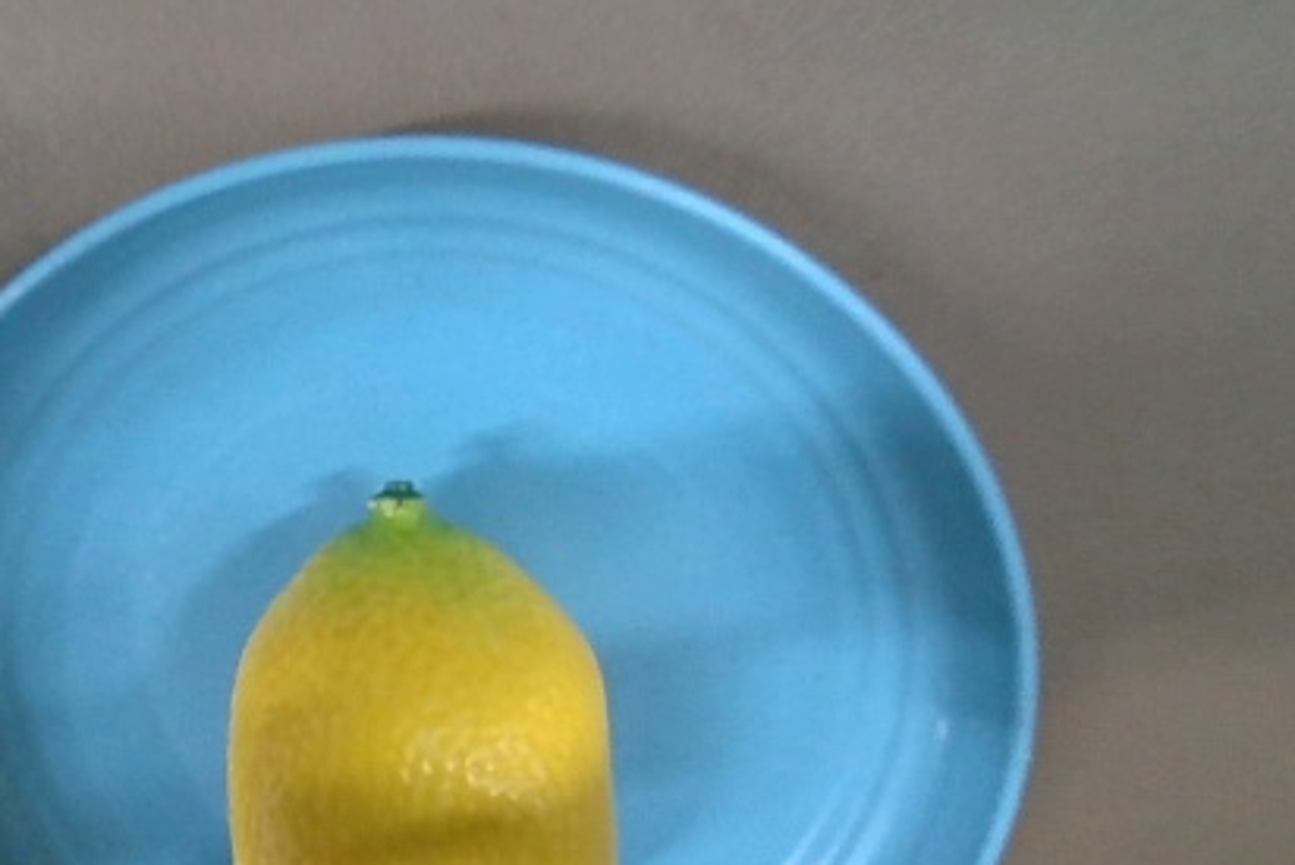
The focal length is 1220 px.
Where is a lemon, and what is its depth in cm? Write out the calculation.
Position in the image: (416, 778)
Edge pixels: (227, 788), (610, 765)
Size in the image = √((610 − 227)² + (788 − 765)²) = 384 px
True size ≈ 5.6 cm
Distance from the camera = focal length × true size ÷ size in the image = 1220 × 5.6 ÷ 384 = 17.8 cm
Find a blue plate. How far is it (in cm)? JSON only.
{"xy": [99, 476], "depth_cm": 20.3}
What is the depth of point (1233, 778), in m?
0.23
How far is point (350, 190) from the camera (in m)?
0.18
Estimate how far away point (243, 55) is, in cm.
19.3
